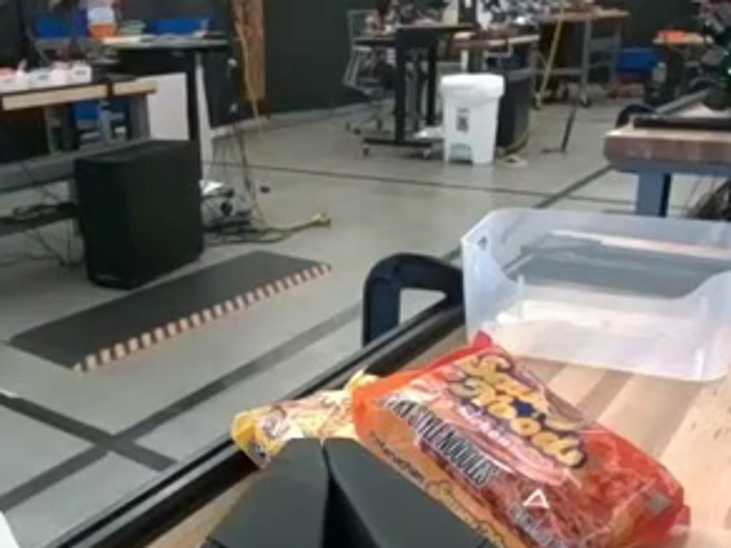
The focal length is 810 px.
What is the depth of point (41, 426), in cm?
252.9
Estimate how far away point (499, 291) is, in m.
0.570
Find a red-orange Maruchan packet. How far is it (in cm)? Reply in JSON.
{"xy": [536, 476], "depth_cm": 36.2}
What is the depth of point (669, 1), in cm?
541.6
